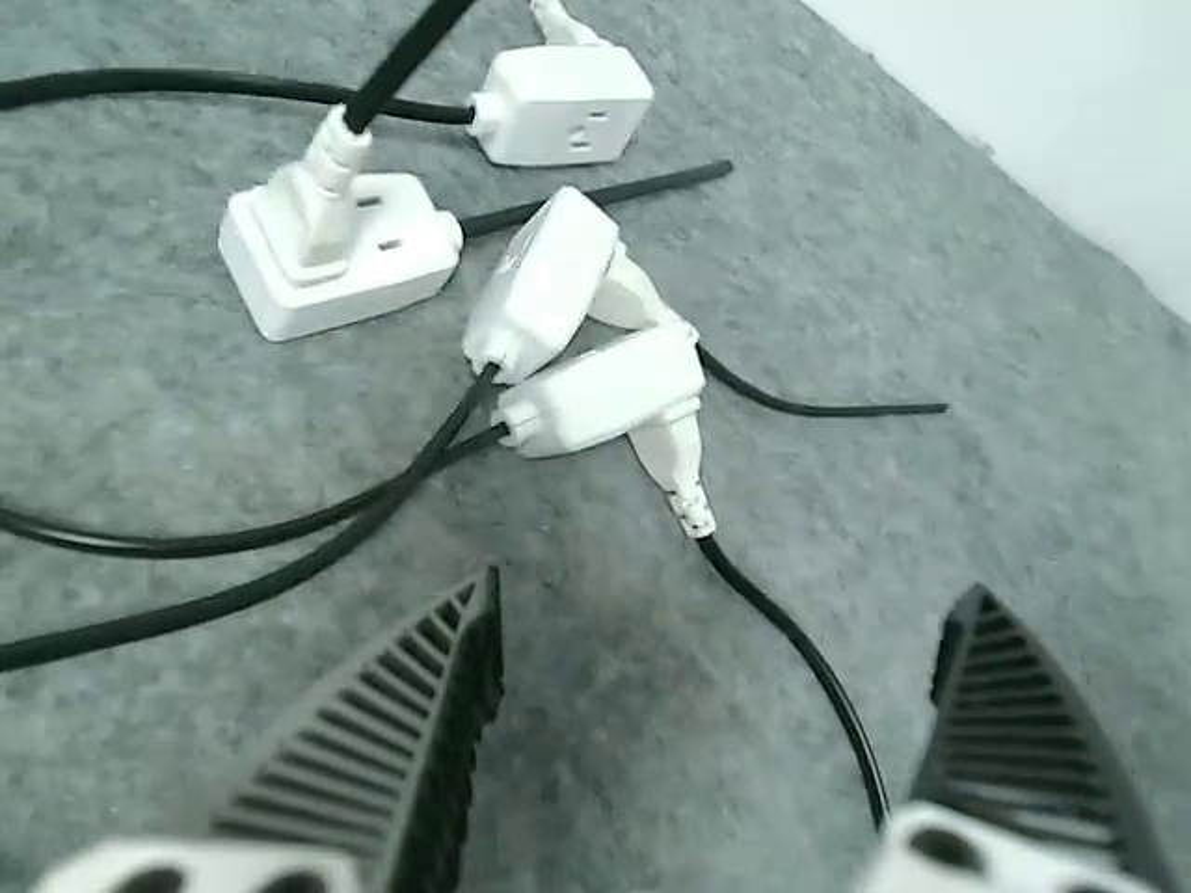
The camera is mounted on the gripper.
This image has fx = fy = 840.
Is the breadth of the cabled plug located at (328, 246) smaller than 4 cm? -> Nope
